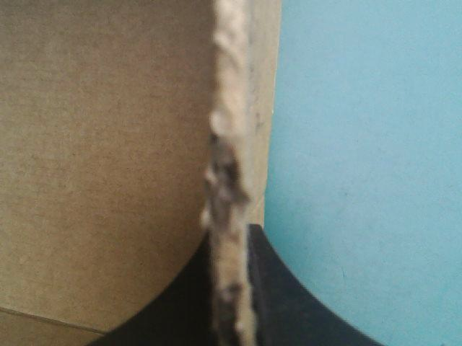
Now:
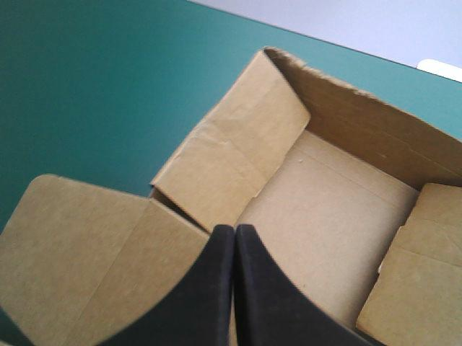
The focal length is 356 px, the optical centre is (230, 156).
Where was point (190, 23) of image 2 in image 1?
out of view
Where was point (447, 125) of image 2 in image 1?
out of view
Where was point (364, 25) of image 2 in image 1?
out of view
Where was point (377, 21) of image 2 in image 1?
out of view
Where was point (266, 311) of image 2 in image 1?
on the gripper
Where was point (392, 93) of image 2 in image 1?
out of view
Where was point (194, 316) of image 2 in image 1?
on the gripper
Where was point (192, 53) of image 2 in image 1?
out of view
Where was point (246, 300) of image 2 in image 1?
on the gripper
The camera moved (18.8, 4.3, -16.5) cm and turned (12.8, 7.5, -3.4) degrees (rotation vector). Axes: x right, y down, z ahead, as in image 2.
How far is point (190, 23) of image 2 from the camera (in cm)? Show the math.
Match in image 1: out of view, so can't triangulate
Depth by eye ≈ 52.1 cm
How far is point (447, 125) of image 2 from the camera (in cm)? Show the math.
Match in image 1: out of view, so can't triangulate
Depth by eye ≈ 46.2 cm
